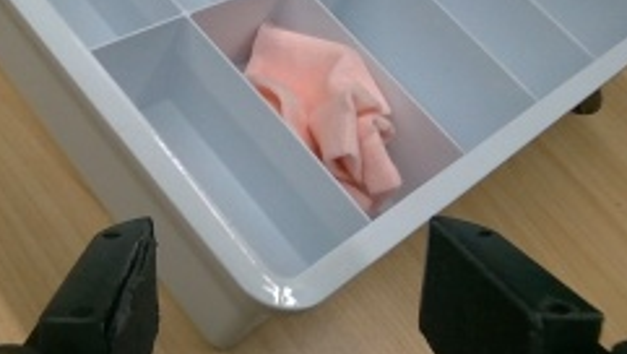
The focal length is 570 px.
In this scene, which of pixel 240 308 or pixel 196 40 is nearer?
pixel 240 308

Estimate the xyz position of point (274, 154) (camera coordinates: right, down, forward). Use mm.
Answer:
(-16, -8, 221)

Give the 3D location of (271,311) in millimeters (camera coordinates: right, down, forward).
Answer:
(-11, 34, 140)

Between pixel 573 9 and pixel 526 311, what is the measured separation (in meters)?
0.327

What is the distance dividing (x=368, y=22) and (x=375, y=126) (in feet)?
0.360

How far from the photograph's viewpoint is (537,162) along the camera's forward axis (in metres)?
0.327

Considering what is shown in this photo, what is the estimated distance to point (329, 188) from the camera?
8.15 inches

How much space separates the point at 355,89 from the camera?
0.227 metres

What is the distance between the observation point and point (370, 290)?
0.810ft

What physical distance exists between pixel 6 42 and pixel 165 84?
2.61 inches

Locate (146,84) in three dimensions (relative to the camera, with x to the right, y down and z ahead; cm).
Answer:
(-7.2, -3.9, 23.8)

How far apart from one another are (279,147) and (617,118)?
0.833ft

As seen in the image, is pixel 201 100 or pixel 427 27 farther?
pixel 427 27

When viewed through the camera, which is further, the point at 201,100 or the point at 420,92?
the point at 420,92

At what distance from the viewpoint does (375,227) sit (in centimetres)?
16.3

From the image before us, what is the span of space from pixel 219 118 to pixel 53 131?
2.72 inches

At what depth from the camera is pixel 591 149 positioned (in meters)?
0.349

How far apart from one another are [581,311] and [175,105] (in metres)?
0.215

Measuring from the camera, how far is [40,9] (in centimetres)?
16.2

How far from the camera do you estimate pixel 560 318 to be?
0.071 meters

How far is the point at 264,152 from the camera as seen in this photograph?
22.5cm

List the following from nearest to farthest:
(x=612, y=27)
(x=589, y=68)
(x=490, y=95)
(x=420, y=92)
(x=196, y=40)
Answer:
(x=196, y=40) < (x=589, y=68) < (x=490, y=95) < (x=420, y=92) < (x=612, y=27)

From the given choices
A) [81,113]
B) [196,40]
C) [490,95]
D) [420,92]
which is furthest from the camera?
[420,92]
